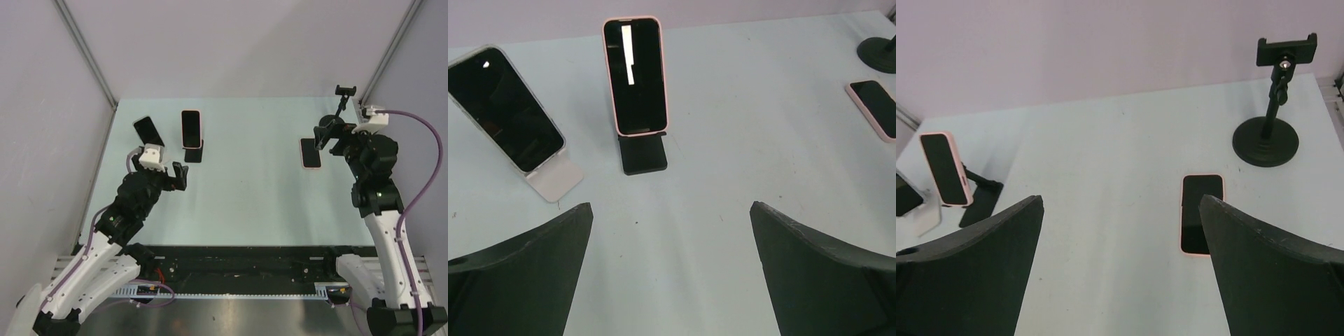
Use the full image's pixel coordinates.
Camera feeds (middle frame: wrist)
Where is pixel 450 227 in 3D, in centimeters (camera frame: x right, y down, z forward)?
(-30.6, 7.8, 37.0)

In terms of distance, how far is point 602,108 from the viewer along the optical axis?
493 millimetres

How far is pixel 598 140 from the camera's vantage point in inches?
18.08

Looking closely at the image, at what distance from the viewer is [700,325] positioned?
1.091 feet

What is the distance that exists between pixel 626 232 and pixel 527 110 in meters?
0.206

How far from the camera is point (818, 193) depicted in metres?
0.437

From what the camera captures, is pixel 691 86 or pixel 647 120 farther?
pixel 691 86

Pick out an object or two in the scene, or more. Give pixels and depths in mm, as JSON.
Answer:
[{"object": "pink phone", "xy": [635, 76], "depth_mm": 360}, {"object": "black stand", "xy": [644, 152], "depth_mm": 445}]

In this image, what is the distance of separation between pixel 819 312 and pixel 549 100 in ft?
1.717

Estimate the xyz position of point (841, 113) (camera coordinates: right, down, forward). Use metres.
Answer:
(0.326, -0.112, 0.530)

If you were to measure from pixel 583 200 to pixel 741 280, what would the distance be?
0.250m

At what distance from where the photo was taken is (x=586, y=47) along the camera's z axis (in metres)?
0.573

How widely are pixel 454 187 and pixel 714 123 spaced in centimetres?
42.3

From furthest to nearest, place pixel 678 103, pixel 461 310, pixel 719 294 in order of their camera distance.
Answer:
1. pixel 678 103
2. pixel 719 294
3. pixel 461 310

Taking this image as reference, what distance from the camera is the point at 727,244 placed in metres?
0.386

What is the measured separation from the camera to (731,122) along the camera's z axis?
0.498 m

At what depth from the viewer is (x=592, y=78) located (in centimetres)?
53.1

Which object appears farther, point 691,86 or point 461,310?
point 691,86
